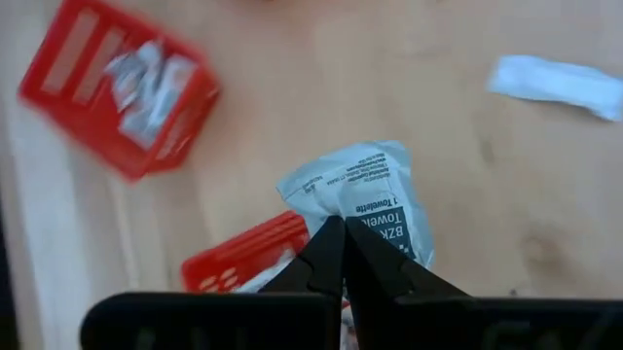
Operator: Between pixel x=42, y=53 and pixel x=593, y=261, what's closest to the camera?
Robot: pixel x=593, y=261
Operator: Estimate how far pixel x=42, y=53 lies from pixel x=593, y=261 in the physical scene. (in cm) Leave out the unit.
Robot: 47.5
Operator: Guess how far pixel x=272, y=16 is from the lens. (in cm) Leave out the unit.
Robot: 28.8
